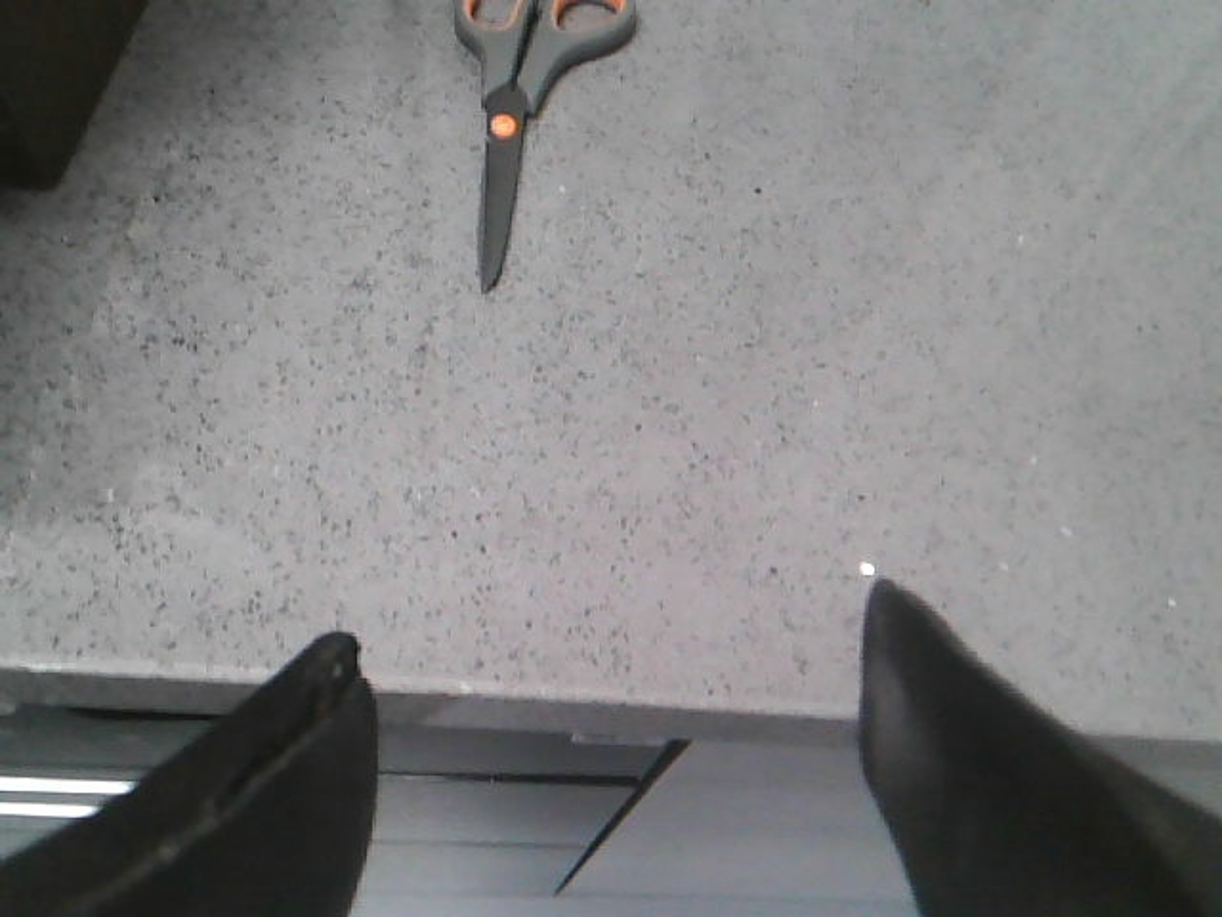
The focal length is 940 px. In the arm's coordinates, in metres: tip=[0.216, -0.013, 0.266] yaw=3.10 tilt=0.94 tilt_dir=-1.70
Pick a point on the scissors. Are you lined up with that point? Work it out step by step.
Scissors: pixel (524, 52)
Going straight down, the gripper lands at: (556, 886)
Gap right in the image ~ -0.022 m
Gap up in the image ~ 0.328 m
Image right, in the arm's axes = (cos(yaw), sin(yaw)) = (cos(3.10), sin(3.10)) = (-0.999, 0.042)
Image up, in the arm's axes = (-sin(yaw), cos(yaw)) = (-0.042, -0.999)
Move = gap right * image right + gap up * image up = -0.022 * (-0.999, 0.042) + 0.328 * (-0.042, -0.999) = (0.008, -0.329) m
New position = tip + move = (0.216, -0.013) + (0.008, -0.329) = (0.224, -0.342) m
Length of the move = sqrt(0.008**2 + (-0.329)**2) = 0.329 m
Lined up (within 0.02 m)? 0.329 >= 0.02, so no
